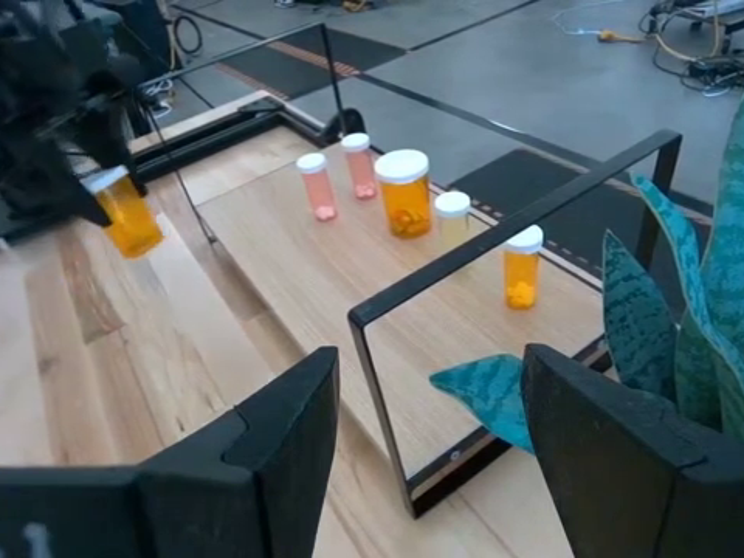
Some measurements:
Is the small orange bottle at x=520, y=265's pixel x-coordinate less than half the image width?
No.
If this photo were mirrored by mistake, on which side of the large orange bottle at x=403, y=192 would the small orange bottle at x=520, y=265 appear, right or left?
Left.
